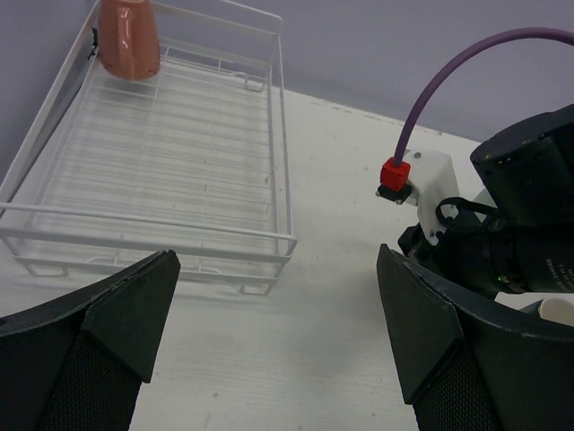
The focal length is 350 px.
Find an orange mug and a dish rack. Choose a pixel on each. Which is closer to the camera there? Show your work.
Orange mug: at (128, 40), depth ≈ 43.3 cm
Dish rack: at (170, 161), depth ≈ 49.5 cm
Depths: 43.3 < 49.5
Closer: orange mug
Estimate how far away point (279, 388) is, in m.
0.370
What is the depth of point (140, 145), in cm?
49.5
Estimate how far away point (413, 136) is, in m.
0.694
